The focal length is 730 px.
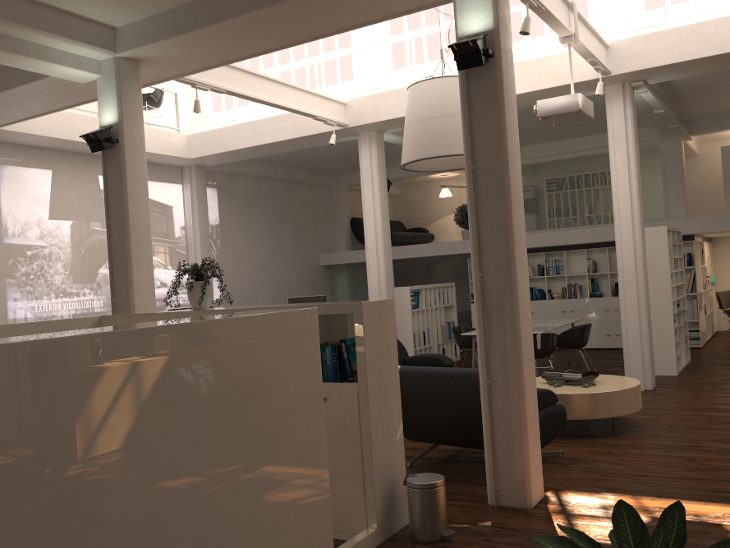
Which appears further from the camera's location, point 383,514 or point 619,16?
point 619,16

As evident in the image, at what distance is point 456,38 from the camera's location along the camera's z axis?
6.57 meters

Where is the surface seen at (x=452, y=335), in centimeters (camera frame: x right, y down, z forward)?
(198, 140, 1660)

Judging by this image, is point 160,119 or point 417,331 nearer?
point 417,331

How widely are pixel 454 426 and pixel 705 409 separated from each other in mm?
4534

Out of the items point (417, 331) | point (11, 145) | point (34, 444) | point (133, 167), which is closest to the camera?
point (34, 444)

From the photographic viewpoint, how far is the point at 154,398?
12.5ft

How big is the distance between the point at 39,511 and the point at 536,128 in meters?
15.4

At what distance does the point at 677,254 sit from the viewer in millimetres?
14394

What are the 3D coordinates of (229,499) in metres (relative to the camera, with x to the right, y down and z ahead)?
(-0.80, 1.33, 4.27)

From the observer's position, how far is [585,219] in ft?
61.4

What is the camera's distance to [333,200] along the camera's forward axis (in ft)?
73.1

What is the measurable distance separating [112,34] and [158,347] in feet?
20.3

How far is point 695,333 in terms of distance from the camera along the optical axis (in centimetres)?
1715

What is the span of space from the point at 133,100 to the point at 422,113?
12.3 ft

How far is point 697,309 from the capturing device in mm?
16858

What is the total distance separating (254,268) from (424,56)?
743 centimetres

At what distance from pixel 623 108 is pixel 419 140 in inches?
162

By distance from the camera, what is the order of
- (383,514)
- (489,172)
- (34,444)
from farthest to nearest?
(489,172) → (383,514) → (34,444)

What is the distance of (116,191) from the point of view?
28.9 ft

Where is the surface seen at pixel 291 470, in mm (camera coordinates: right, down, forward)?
(-489, 1298, 4804)

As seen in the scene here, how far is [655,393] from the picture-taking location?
1148 cm

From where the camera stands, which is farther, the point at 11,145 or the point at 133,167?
the point at 11,145
